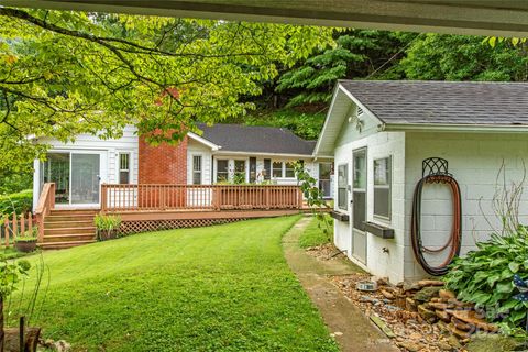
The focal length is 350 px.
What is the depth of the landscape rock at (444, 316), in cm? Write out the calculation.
Opposite edges: (436, 316), (451, 316)
True span ≈ 18.1 cm
Span in the image = 451 − 436 = 15 px
Distance from the camera = focal length × true span ÷ span in the image = 350 × 18.1 ÷ 15 = 422.3 cm
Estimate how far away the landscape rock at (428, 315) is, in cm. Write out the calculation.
Opposite edges: (417, 308), (436, 319)
True span ≈ 28.5 cm
Span in the image = √((436 − 417)² + (319 − 308)²) = 22 px
Distance from the camera = focal length × true span ÷ span in the image = 350 × 28.5 ÷ 22 = 453.4 cm
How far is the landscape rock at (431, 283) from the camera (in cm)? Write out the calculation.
Opposite edges: (417, 283), (444, 282)
True span ≈ 38.5 cm
Span in the image = √((444 − 417)² + (283 − 282)²) = 27 px
Distance from the camera = focal length × true span ÷ span in the image = 350 × 38.5 ÷ 27 = 499.1 cm
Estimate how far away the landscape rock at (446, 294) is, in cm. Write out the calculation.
Opposite edges: (438, 291), (455, 298)
True span ≈ 23.3 cm
Span in the image = √((455 − 438)² + (298 − 291)²) = 18 px
Distance from the camera = focal length × true span ÷ span in the image = 350 × 23.3 ÷ 18 = 453.1 cm
